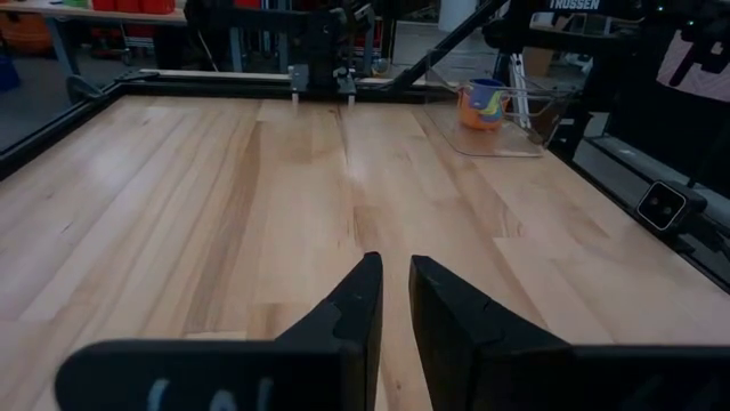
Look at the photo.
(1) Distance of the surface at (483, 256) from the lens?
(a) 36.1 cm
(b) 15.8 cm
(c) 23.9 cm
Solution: a
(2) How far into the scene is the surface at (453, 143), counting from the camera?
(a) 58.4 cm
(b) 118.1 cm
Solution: a
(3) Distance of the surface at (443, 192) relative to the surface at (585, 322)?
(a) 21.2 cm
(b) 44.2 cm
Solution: a
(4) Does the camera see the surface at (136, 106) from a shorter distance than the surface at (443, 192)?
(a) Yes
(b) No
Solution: b
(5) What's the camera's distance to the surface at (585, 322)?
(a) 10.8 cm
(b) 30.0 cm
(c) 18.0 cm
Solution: b
